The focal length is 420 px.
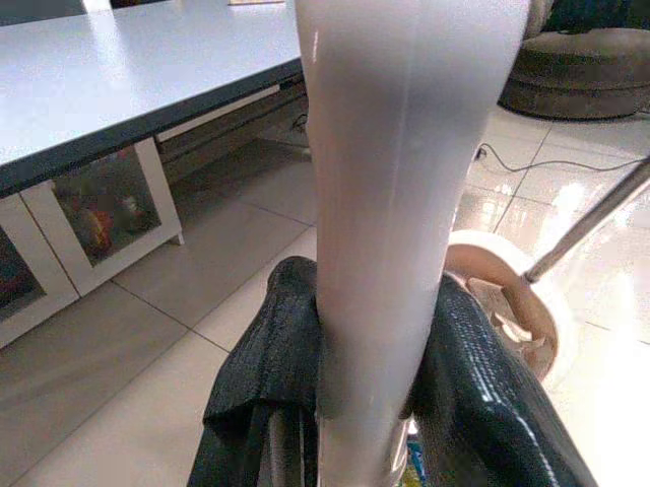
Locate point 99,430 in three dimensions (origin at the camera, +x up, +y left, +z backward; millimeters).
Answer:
(-369, 459, -820)

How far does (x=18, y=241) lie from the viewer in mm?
905

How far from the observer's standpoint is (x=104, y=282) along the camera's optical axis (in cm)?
113.6

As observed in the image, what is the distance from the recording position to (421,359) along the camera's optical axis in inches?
2.97

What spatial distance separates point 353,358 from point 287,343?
0.012 m

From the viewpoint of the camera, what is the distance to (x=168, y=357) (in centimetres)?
93.5

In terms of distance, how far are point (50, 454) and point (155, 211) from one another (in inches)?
25.03

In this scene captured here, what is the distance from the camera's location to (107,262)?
1.084 meters

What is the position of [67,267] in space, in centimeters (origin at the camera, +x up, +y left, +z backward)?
(-5.2, 63.9, -100.4)

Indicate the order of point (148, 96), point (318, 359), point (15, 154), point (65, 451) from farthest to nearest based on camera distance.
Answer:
1. point (65, 451)
2. point (148, 96)
3. point (15, 154)
4. point (318, 359)

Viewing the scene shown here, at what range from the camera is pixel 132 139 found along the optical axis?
14.17 inches

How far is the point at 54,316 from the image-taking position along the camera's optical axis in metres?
1.044

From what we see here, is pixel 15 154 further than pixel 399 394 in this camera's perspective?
Yes

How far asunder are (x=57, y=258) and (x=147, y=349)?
0.313 meters

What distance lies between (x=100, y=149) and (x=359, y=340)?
348 mm

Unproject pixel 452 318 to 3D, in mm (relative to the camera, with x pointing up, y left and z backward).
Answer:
(-12, -21, -71)

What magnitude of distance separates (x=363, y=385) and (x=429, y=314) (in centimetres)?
1.6

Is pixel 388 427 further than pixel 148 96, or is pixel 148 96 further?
pixel 148 96

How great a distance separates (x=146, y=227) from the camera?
3.908ft

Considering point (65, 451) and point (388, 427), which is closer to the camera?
point (388, 427)

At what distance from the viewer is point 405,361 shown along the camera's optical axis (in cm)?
7.2

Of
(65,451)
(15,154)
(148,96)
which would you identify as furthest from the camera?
(65,451)

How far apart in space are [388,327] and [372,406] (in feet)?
0.058
